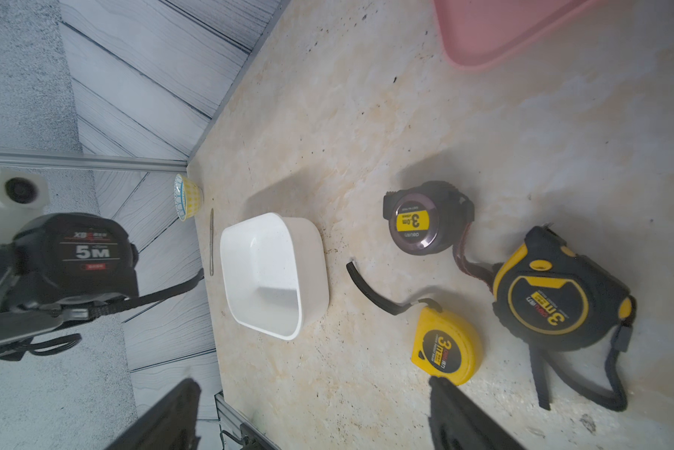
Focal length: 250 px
Prompt: In image terms, is the black hard-cased tape measure at pixel (74, 254) left of the end effector? Format: JSON
Response: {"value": true}

Prompt: How far ahead of your fingertips is the black hard-cased tape measure at pixel (74, 254), counting only the way the gripper faces, in m? Format: JSON
Response: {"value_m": 0.091}

